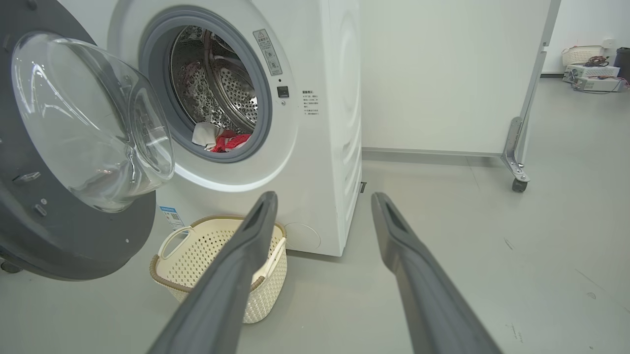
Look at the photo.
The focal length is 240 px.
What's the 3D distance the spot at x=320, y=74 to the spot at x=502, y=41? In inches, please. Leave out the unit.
29.3
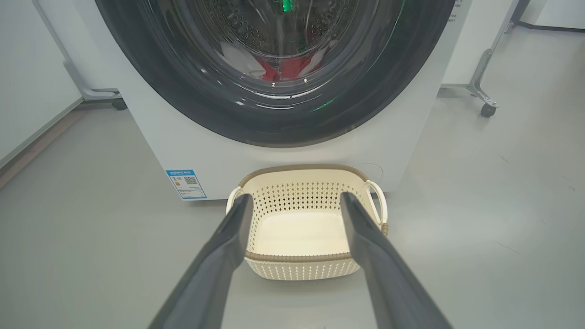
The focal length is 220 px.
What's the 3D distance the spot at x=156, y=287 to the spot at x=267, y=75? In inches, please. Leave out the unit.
18.7
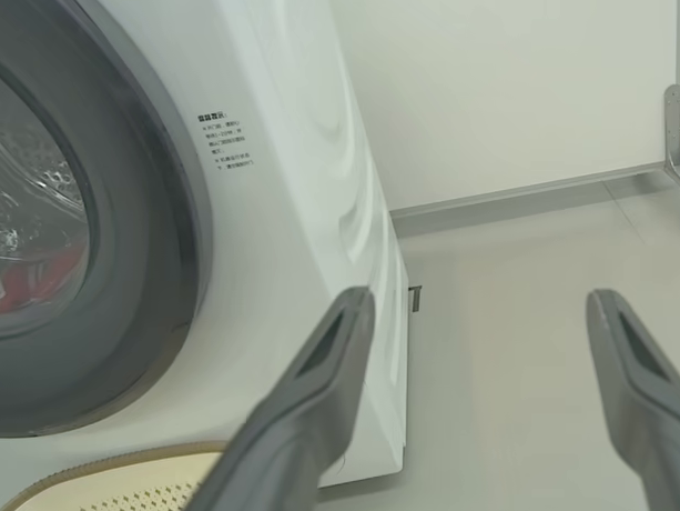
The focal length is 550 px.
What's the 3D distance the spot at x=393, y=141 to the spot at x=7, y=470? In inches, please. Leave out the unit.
29.4
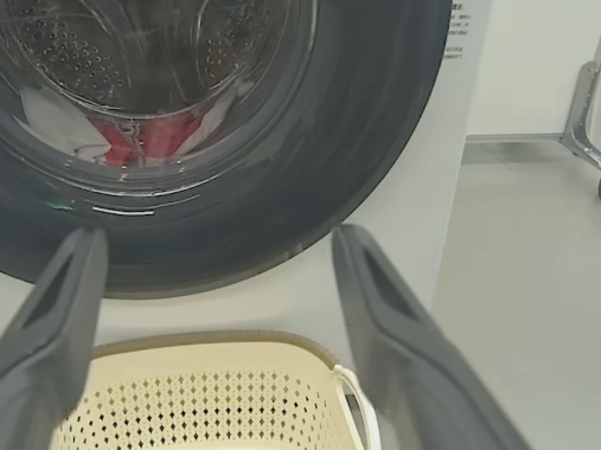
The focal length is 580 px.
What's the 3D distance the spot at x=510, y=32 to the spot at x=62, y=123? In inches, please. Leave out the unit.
36.1
